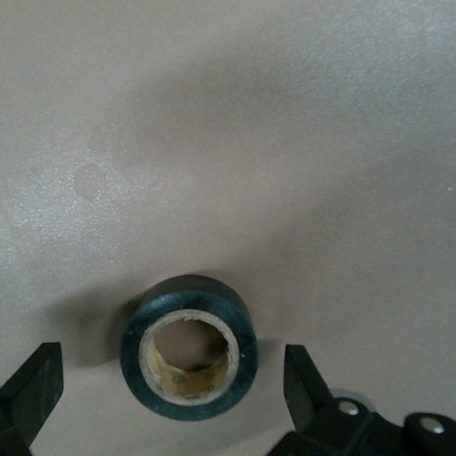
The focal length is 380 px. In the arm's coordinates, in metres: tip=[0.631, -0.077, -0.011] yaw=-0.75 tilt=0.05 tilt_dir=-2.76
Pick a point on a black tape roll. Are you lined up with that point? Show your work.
Black tape roll: at (181, 395)
Spot straight below the gripper: (173, 369)
Error right in the image ≈ 0.006 m
Error up in the image ≈ 0.001 m
Image right, in the arm's axes = (cos(yaw), sin(yaw)) = (cos(-0.75), sin(-0.75)) = (0.732, -0.682)
Image up, in the arm's axes = (-sin(yaw), cos(yaw)) = (0.682, 0.732)
Move = error right × image right + error up × image up = 0.006 × (0.732, -0.682) + 0.001 × (0.682, 0.732) = (0.005, -0.003) m
Goal = tip + move = (0.631, -0.077) + (0.005, -0.003) = (0.636, -0.080) m
Distance to move = √(0.005² + (-0.003)²) = 0.006 m
Lined up (within 0.02 m)? 0.006 < 0.02, so yes
